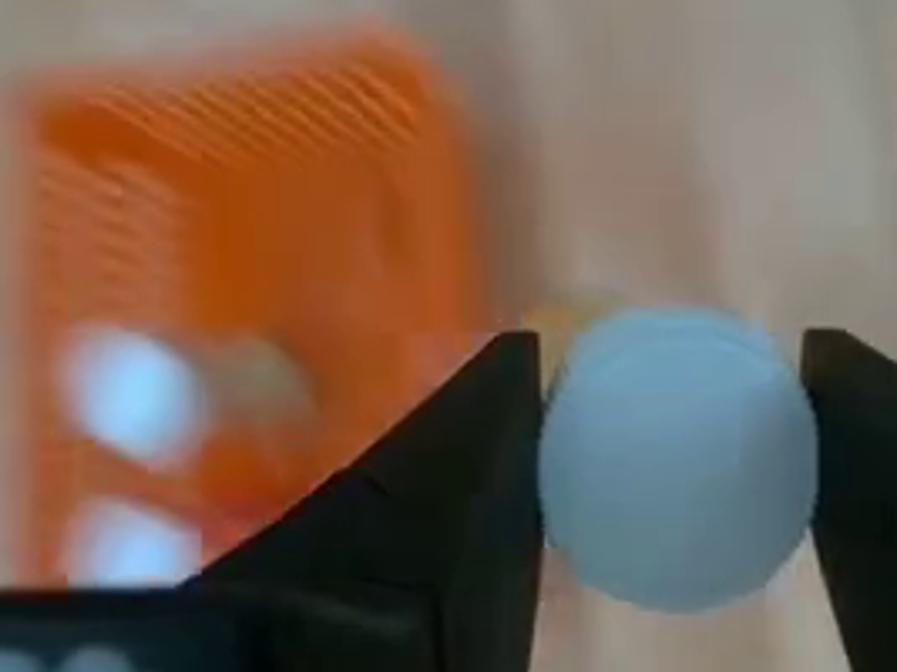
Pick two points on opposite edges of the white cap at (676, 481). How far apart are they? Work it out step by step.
Actual size ~ 2.6 cm
Edges: (676, 310), (676, 609)
Size in pixels = 609 - 310 = 299 px
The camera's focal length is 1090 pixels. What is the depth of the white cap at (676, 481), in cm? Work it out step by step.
Depth = focal length * actual size / size in pixels = 1090 * 2.6 / 299 = 9.5 cm
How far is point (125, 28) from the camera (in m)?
0.332
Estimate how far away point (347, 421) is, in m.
0.300
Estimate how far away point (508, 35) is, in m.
0.303
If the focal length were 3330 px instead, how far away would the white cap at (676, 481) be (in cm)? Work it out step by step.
Depth = focal length * actual size / size in pixels = 3330 * 2.6 / 299 = 29.0 cm
